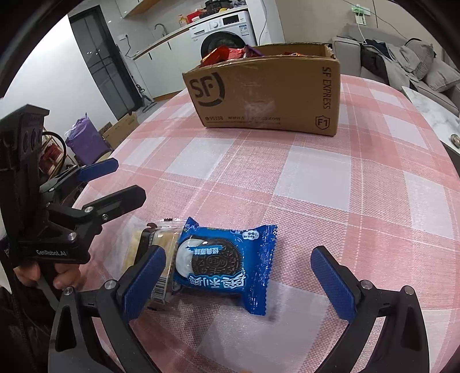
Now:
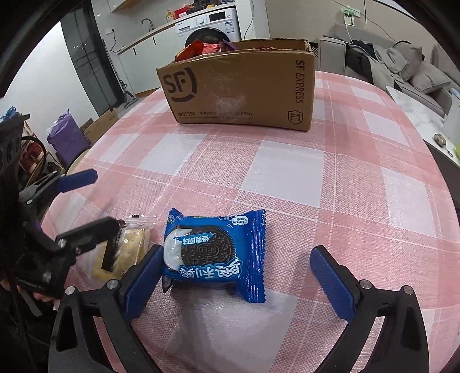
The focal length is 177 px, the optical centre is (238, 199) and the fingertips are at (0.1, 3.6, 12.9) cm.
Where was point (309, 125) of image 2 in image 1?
[336, 130]
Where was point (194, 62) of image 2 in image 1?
[222, 67]
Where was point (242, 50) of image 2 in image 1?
[270, 56]
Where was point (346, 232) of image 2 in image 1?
[374, 235]
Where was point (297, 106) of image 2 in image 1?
[324, 112]
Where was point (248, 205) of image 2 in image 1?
[282, 209]
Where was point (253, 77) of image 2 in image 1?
[281, 83]
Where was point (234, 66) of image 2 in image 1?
[262, 72]
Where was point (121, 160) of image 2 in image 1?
[147, 164]
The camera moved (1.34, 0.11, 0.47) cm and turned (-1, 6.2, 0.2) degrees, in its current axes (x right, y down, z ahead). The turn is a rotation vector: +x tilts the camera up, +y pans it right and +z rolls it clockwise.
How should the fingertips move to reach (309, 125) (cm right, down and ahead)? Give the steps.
Match in image 1: (336, 130)
Lens distortion: too large to triangulate
Estimated depth ≈ 18.5 cm
Right of the camera ≈ 8.5 cm
Down from the camera ≈ -8.7 cm
From the fingertips = (right, down, depth) - fingertips = (8.5, -8.7, 18.5) - (0.1, 3.6, 12.9) = (8.4, -12.3, 5.6) cm
Between the fingers? no
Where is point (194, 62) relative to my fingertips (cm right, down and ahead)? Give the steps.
Match in image 1: (222, 67)
Lens distortion: too large to triangulate
Estimated depth ≈ 15.4 cm
Right of the camera ≈ -5.0 cm
Down from the camera ≈ -15.8 cm
From the fingertips = (right, down, depth) - fingertips = (-5.0, -15.8, 15.4) - (0.1, 3.6, 12.9) = (-5.1, -19.4, 2.5) cm
Between the fingers? no
